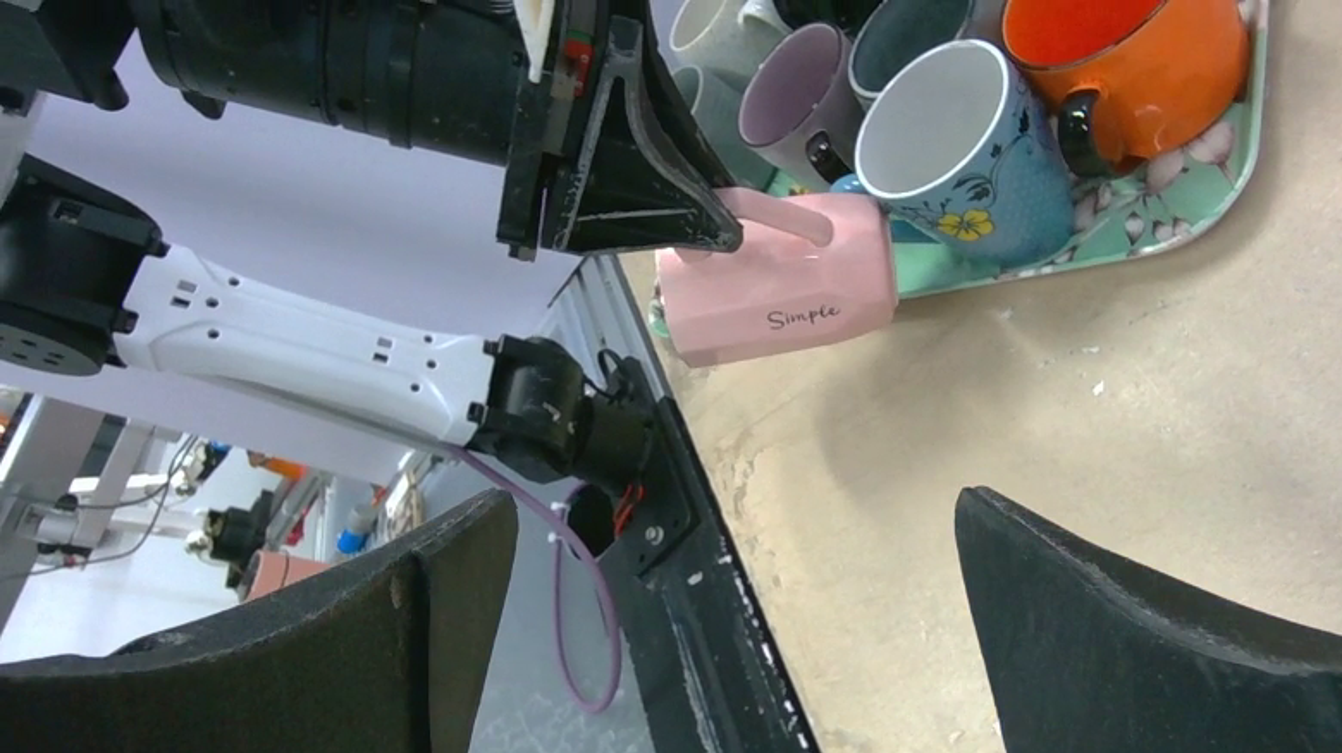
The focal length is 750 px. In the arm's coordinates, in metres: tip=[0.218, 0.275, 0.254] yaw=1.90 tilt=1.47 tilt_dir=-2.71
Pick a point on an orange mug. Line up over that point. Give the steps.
Orange mug: at (1132, 64)
Where the gripper would land: (1168, 676)
Error right in the picture ≈ 0.079 m (measured in the arm's xy plane; from this camera angle, the point appears left of the landing spot)
Error up in the picture ≈ 0.226 m
Picture right, in the arm's axes = (cos(yaw), sin(yaw)) = (cos(1.90), sin(1.90)) = (-0.323, 0.946)
Picture up, in the arm's axes = (-sin(yaw), cos(yaw)) = (-0.946, -0.323)
Move = error right * picture right + error up * picture up = 0.079 * (-0.323, 0.946) + 0.226 * (-0.946, -0.323) = (-0.239, 0.002) m
New position = tip + move = (0.218, 0.275) + (-0.239, 0.002) = (-0.021, 0.277) m
Length of the move = sqrt((-0.239)^2 + 0.002^2) = 0.239 m
Lined up before moving (within 0.02 m)? 0.239 >= 0.02, so no
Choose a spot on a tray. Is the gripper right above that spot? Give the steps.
Tray: at (1146, 210)
Where the gripper would land: (1168, 676)
Error right in the picture ≈ 0.054 m (measured in the arm's xy plane; from this camera angle, the point appears left of the landing spot)
Error up in the picture ≈ 0.211 m
Picture right, in the arm's axes = (cos(yaw), sin(yaw)) = (cos(1.90), sin(1.90)) = (-0.323, 0.946)
Picture up, in the arm's axes = (-sin(yaw), cos(yaw)) = (-0.946, -0.323)
Move = error right * picture right + error up * picture up = 0.054 * (-0.323, 0.946) + 0.211 * (-0.946, -0.323) = (-0.217, -0.017) m
New position = tip + move = (0.218, 0.275) + (-0.217, -0.017) = (0.001, 0.258) m
Length of the move = sqrt((-0.217)^2 + (-0.017)^2) = 0.218 m
Lined up (within 0.02 m)? 0.218 >= 0.02, so no
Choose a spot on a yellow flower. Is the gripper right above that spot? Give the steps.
Yellow flower: at (969, 224)
Where the gripper would land: (1168, 676)
Error right in the picture ≈ -0.007 m
Error up in the picture ≈ 0.197 m
Picture right, in the arm's axes = (cos(yaw), sin(yaw)) = (cos(1.90), sin(1.90)) = (-0.323, 0.946)
Picture up, in the arm's axes = (-sin(yaw), cos(yaw)) = (-0.946, -0.323)
Move = error right * picture right + error up * picture up = -0.007 * (-0.323, 0.946) + 0.197 * (-0.946, -0.323) = (-0.184, -0.070) m
New position = tip + move = (0.218, 0.275) + (-0.184, -0.070) = (0.034, 0.205) m
Length of the move = sqrt((-0.184)^2 + (-0.070)^2) = 0.197 m
Lined up (within 0.02 m)? 0.197 >= 0.02, so no
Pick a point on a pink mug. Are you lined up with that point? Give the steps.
Pink mug: at (792, 293)
Where the gripper would land: (1168, 676)
Error right in the picture ≈ -0.079 m
Error up in the picture ≈ 0.171 m
Picture right, in the arm's axes = (cos(yaw), sin(yaw)) = (cos(1.90), sin(1.90)) = (-0.323, 0.946)
Picture up, in the arm's axes = (-sin(yaw), cos(yaw)) = (-0.946, -0.323)
Move = error right * picture right + error up * picture up = -0.079 * (-0.323, 0.946) + 0.171 * (-0.946, -0.323) = (-0.136, -0.130) m
New position = tip + move = (0.218, 0.275) + (-0.136, -0.130) = (0.082, 0.145) m
Length of the move = sqrt((-0.136)^2 + (-0.130)^2) = 0.188 m
Lined up (within 0.02 m)? 0.188 >= 0.02, so no
